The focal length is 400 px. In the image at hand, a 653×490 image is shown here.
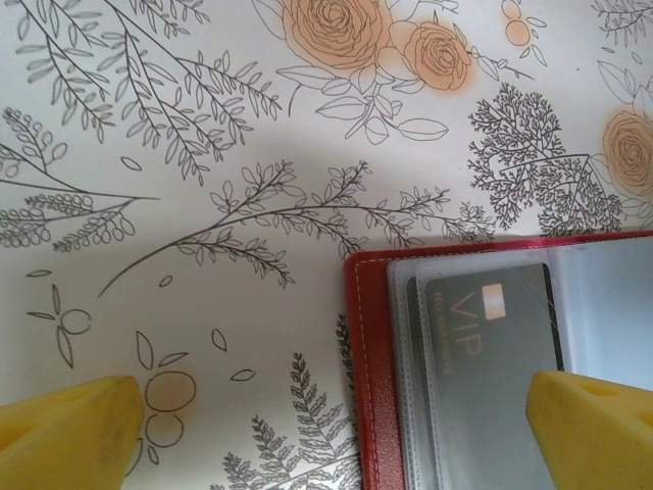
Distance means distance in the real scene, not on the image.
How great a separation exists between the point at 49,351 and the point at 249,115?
0.276ft

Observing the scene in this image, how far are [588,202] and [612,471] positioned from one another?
128 millimetres

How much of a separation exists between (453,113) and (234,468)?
0.138 meters

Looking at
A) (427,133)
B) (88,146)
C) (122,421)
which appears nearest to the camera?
(122,421)

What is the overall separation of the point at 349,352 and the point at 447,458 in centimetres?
4.8

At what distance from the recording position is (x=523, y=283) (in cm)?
14.4

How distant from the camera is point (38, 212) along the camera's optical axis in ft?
0.332

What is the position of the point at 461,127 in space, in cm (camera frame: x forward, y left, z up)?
(14.8, -4.9, 4.4)

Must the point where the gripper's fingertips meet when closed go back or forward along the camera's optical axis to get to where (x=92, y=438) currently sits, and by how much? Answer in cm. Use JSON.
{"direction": "back", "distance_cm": 1.9}

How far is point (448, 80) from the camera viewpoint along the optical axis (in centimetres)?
14.8

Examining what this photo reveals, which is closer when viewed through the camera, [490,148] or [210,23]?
[210,23]

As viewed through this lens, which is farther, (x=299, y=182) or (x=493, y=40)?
(x=493, y=40)

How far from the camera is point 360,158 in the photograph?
13.3 centimetres

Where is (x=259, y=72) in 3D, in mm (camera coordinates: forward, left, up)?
(124, 22, 54)

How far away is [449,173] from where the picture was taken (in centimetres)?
14.4

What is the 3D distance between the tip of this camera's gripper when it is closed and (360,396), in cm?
3.1

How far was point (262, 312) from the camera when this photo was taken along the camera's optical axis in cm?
11.7

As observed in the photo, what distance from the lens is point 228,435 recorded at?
0.111 metres

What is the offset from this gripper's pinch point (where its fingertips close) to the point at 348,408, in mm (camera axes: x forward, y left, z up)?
(29, -4, -16)

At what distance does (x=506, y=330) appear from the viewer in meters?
0.139

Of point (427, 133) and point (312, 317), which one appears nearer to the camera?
point (312, 317)

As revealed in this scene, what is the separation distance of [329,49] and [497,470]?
153 mm

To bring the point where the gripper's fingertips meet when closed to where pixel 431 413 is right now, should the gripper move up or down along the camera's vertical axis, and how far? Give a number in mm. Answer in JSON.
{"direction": "down", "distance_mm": 20}

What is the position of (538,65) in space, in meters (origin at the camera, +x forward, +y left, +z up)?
(0.164, -0.087, 0.075)

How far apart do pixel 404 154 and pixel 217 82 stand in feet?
0.214

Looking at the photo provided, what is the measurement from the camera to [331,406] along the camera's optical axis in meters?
0.121

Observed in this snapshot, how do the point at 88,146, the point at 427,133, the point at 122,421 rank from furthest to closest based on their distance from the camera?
1. the point at 427,133
2. the point at 88,146
3. the point at 122,421
